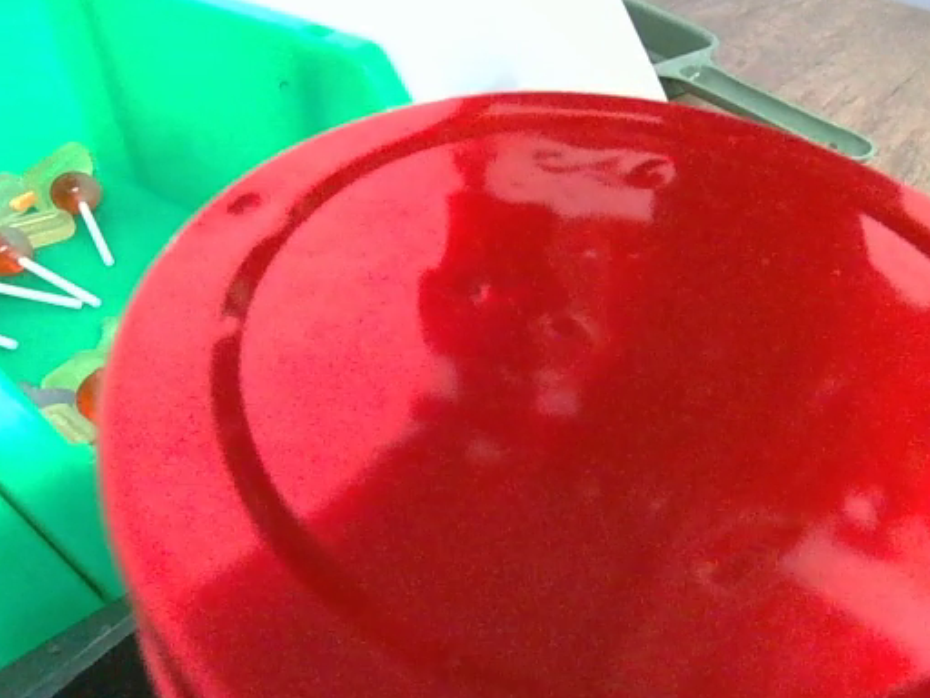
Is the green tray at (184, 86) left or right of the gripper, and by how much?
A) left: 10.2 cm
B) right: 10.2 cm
A) left: 10.2 cm
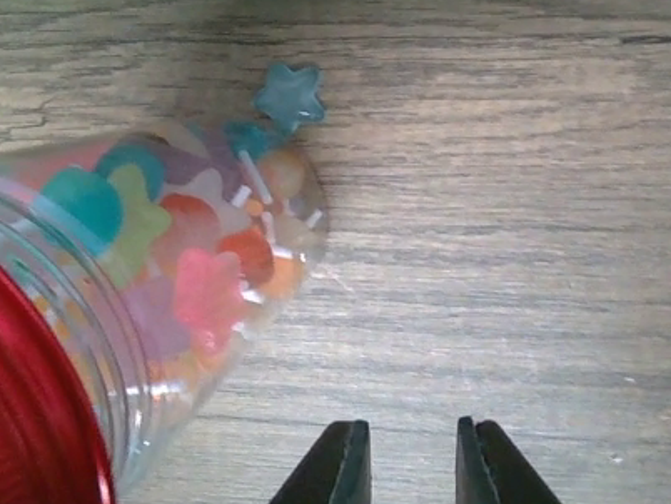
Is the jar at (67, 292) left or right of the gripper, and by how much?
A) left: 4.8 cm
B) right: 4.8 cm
A) left: 4.8 cm
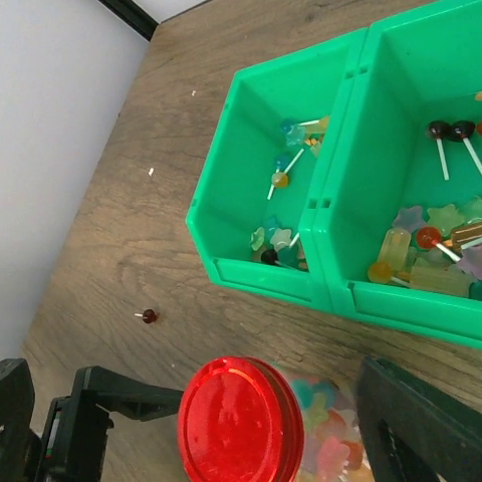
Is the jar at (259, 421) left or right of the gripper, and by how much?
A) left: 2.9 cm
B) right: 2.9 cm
B) right: 2.9 cm
